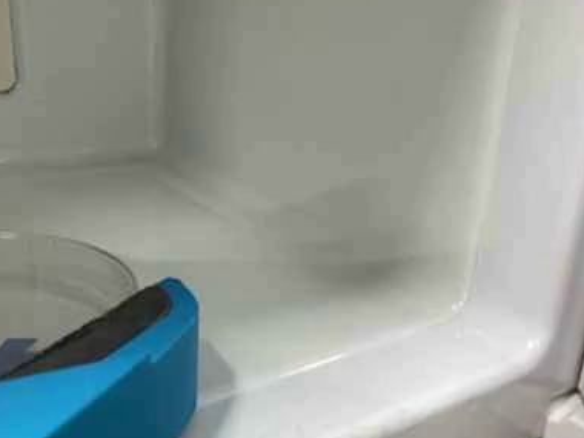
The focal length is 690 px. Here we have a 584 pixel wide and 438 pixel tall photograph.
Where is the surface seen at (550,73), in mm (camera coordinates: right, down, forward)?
(69, -39, 191)

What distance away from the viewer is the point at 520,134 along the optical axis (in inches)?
7.91

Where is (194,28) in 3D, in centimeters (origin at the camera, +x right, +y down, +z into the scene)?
(-4.8, -9.3, 33.7)

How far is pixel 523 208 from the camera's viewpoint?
0.203 m

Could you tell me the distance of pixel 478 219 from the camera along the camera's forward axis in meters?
0.217

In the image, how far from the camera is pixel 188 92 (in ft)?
1.153

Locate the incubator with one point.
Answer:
(340, 74)

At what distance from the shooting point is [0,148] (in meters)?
0.335

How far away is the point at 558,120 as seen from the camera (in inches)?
7.51

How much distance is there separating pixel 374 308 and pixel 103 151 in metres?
0.195

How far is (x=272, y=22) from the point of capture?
287 millimetres

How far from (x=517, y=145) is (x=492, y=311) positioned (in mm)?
51

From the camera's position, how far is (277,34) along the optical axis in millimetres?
287

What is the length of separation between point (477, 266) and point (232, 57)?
154 mm
